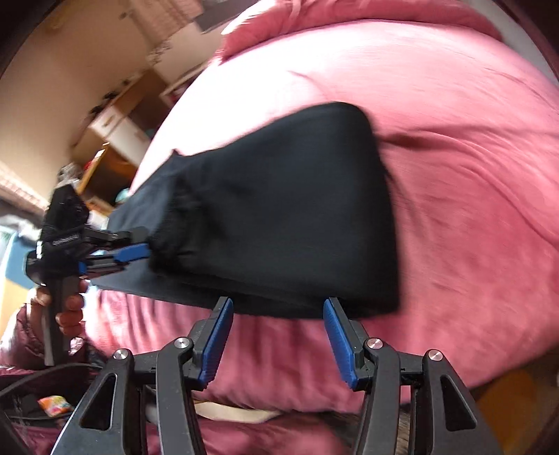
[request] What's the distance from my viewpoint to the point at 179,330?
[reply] 208 millimeters
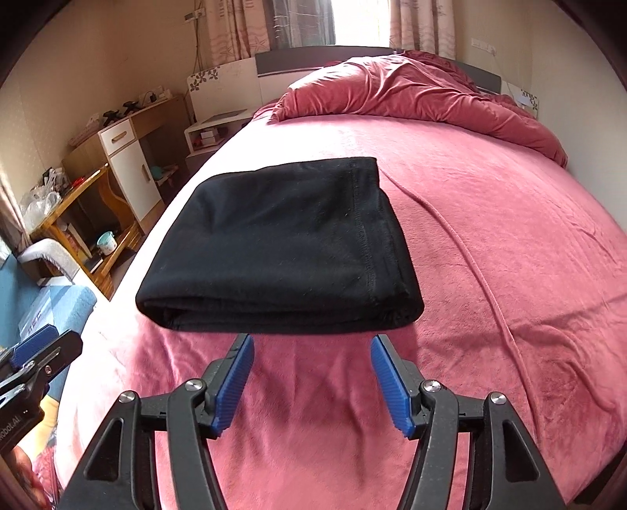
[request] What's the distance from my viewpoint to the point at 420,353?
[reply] 190 millimeters
